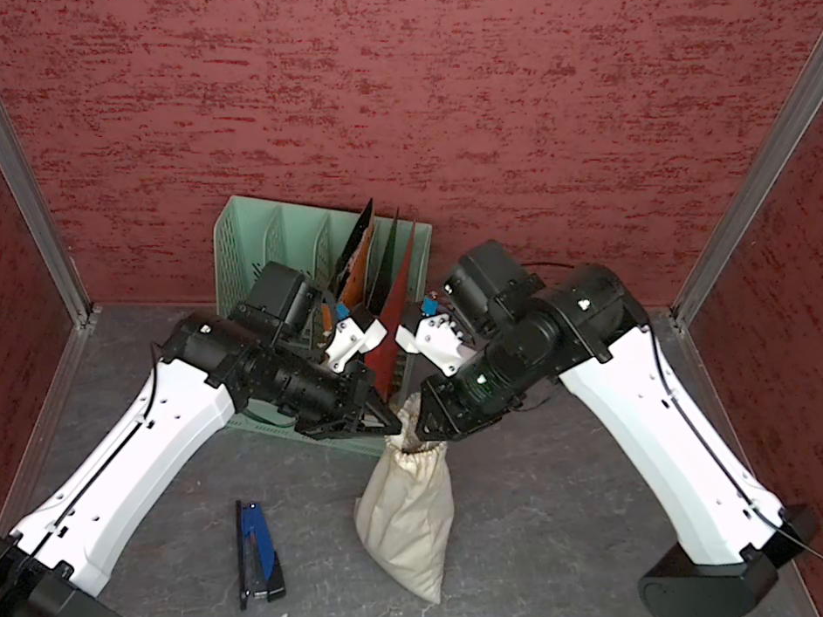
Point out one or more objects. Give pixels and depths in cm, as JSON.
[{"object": "orange folder", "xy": [358, 266], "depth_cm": 86.2}, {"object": "black folder", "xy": [343, 269], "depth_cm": 85.1}, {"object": "blue black stapler", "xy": [260, 575], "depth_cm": 87.2}]
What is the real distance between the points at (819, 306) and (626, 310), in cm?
63.7
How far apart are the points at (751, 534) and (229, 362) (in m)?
0.411
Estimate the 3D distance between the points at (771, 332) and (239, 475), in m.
0.894
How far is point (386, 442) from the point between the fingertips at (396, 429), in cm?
2.5
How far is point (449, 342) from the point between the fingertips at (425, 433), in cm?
11.8
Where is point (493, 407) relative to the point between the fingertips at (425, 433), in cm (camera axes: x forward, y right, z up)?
-10.2, 5.3, 3.5
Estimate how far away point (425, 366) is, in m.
1.147
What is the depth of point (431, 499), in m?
0.761
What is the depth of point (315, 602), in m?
0.876
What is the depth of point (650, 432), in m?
0.469
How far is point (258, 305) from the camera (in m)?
0.589
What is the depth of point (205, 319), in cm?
54.4
